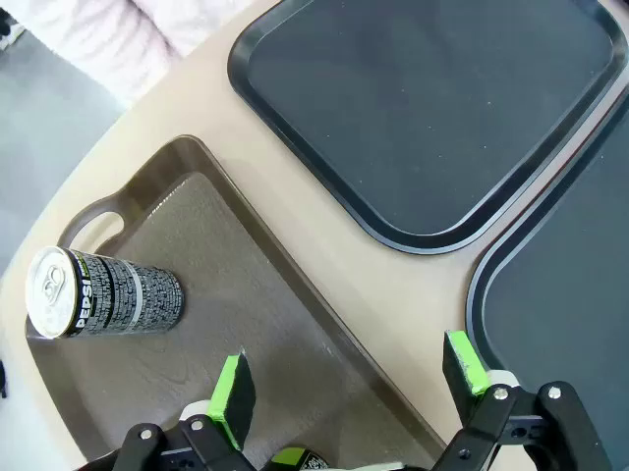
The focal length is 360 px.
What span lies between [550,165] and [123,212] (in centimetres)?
34.6

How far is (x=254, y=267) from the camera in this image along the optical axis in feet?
0.836

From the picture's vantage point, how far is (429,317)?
0.228m

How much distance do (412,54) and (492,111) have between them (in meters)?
0.079

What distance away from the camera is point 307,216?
254 millimetres

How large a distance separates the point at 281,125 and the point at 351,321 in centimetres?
15.6

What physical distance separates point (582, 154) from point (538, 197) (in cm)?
5.9

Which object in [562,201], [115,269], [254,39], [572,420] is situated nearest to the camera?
[572,420]

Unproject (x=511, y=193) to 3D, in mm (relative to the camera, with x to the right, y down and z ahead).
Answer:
(139, -33, 224)

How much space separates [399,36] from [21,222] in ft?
6.067

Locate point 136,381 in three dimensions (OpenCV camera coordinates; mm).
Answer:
(-153, 122, 264)

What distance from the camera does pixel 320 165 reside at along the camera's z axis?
0.255 meters

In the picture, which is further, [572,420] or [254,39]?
[254,39]

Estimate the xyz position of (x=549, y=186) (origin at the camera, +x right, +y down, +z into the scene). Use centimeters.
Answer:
(17.2, -3.9, 21.9)

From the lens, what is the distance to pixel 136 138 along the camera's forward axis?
30.0cm

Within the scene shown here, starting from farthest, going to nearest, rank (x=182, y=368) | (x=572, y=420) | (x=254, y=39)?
(x=254, y=39)
(x=182, y=368)
(x=572, y=420)

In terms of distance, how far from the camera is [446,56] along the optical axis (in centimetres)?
24.6

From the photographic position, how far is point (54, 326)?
0.497ft

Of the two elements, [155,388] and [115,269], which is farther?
[155,388]

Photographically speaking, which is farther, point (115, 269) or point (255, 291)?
point (255, 291)

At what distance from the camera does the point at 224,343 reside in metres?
0.252

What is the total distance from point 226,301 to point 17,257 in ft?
0.998

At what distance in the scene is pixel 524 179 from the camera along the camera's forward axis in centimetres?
22.3
